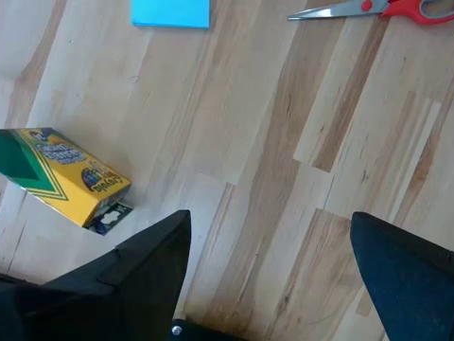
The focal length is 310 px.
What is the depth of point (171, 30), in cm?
31.2
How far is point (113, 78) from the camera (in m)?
0.312
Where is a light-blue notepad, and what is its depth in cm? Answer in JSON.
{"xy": [163, 17], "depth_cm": 30.5}
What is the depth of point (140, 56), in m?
0.312
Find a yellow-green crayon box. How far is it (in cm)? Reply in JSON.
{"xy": [34, 156], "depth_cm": 24.6}
